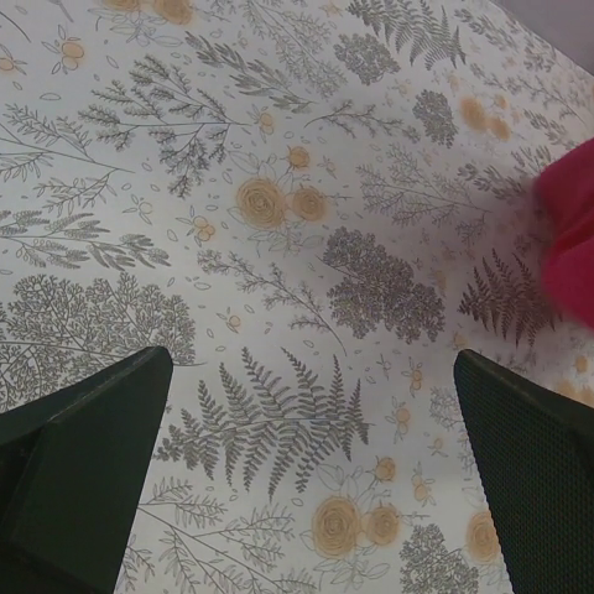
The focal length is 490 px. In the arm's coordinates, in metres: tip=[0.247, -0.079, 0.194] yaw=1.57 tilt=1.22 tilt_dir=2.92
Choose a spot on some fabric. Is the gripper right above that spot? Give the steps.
Fabric: pixel (275, 191)
Going straight down, the gripper lands at: (160, 399)
Gap right in the picture ≈ 0.070 m
Gap up in the picture ≈ 0.158 m
Picture right, in the arm's axes = (cos(yaw), sin(yaw)) = (cos(1.57), sin(1.57)) = (0.001, 1.000)
Picture up, in the arm's axes = (-sin(yaw), cos(yaw)) = (-1.000, 0.001)
Move = gap right * picture right + gap up * picture up = 0.070 * (0.001, 1.000) + 0.158 * (-1.000, 0.001) = (-0.158, 0.070) m
Goal = tip + move = (0.247, -0.079) + (-0.158, 0.070) = (0.089, -0.009) m
Distance to move = sqrt((-0.158)^2 + 0.070^2) = 0.173 m
Lined up (within 0.02 m)? 0.173 >= 0.02, so no
